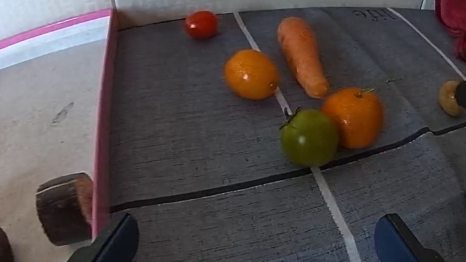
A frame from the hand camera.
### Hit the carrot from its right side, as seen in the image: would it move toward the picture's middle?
yes

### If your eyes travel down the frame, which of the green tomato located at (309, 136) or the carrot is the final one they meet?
the green tomato

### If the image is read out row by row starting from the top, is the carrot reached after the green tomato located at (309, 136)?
no

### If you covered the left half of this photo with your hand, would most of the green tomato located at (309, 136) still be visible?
yes

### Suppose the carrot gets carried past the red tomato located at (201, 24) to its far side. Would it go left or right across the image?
left

